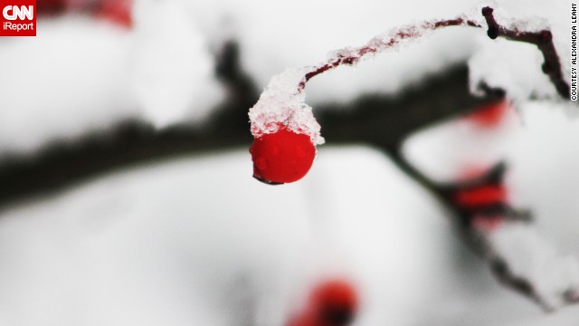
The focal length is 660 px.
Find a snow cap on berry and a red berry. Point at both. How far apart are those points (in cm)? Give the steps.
Snow cap on berry: at (285, 108), depth ≈ 8.6 cm
Red berry: at (281, 157), depth ≈ 8.2 cm
Offset across the image ≈ 0.6 cm
Depth offset = 8.6 - 8.2 = 0.4 cm
Straight-line distance = √(offset across the image² + depth offset²) = √(0.6² + 0.4²) = 0.7 cm
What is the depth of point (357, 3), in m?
0.102
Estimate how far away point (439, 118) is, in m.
0.106
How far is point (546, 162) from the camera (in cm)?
10.6
